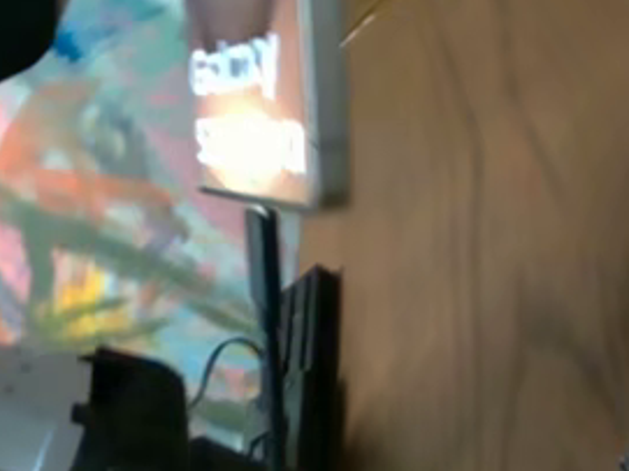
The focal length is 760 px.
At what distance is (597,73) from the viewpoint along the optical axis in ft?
1.556

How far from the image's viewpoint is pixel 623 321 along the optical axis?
37.2 cm

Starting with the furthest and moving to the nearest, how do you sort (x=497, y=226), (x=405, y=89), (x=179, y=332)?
(x=179, y=332) > (x=405, y=89) > (x=497, y=226)

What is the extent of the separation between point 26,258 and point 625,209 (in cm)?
102.2

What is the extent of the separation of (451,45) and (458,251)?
0.229 m

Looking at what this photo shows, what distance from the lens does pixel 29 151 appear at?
1.031 m

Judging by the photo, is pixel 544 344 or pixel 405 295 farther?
pixel 405 295

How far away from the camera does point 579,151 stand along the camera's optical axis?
1.489 feet

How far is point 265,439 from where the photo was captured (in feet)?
1.656

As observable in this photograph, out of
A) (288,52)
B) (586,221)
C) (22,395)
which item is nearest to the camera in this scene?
(288,52)

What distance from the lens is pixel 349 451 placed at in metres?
0.494

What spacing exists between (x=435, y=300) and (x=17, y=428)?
26.5 cm

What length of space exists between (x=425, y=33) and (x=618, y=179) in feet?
1.074

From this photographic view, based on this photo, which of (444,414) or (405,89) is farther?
(405,89)

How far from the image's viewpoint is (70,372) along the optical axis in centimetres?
40.8

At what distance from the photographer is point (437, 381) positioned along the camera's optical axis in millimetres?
457

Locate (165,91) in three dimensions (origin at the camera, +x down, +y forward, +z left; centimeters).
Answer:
(-18.4, 94.3, 19.0)

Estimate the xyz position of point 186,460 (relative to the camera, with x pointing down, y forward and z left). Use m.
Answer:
(0.129, 0.430, 0.074)

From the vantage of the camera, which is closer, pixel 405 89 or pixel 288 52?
pixel 288 52

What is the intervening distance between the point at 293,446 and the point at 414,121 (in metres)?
0.290

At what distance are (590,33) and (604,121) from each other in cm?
8.3

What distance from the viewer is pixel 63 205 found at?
1107mm

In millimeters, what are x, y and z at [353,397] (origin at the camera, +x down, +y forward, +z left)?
(109, 518, -25)
